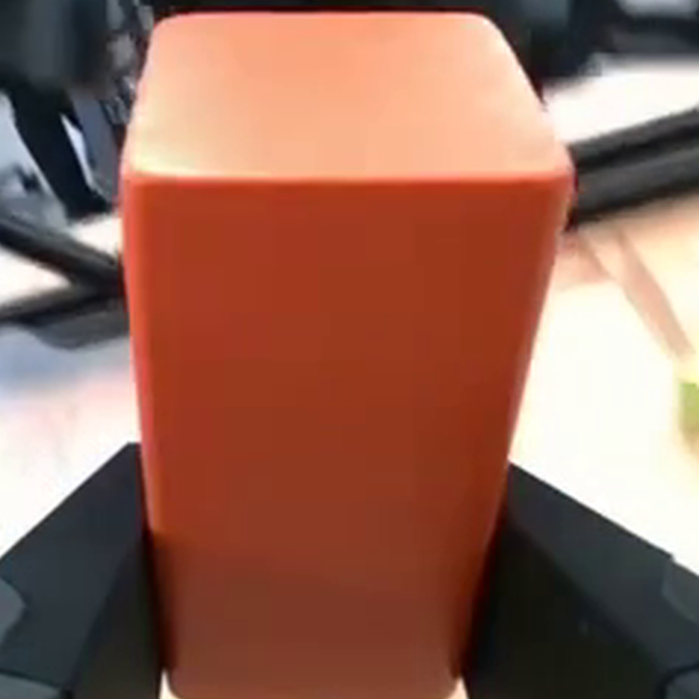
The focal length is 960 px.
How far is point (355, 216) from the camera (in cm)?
6.7
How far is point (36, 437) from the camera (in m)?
0.53
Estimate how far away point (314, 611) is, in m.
0.09
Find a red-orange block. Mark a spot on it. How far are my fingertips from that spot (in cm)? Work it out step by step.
Where the fingertips would meet: pixel (313, 481), depth ≈ 10.9 cm
Red-orange block: pixel (343, 296), depth ≈ 7.1 cm
Ahead = object depth - fingertip depth = 7.1 - 10.9 = -3.8 cm
Right of the fingertips ≈ -0.1 cm
Down from the fingertips ≈ -2.0 cm
Distance = √(ahead² + right² + down²) = √((-3.8)² + (-0.1)² + (-2.0)²) = 4.3 cm
